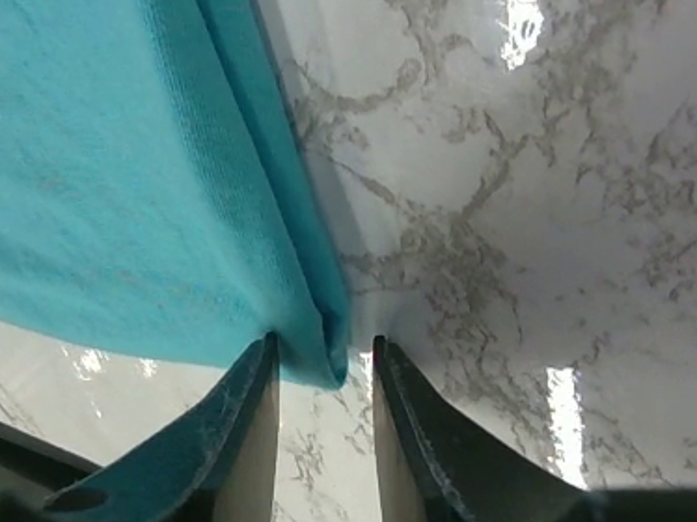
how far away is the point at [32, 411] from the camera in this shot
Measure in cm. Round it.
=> Approximately 28 centimeters.
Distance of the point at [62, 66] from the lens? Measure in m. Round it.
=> The point at [62, 66] sits about 0.14 meters away.
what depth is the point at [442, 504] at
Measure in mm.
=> 71 millimeters, roughly.
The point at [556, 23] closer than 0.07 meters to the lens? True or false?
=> False
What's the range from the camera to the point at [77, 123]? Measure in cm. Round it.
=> Somewhere near 15 centimeters.
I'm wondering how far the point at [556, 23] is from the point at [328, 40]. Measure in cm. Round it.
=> It comes to 4 centimeters.
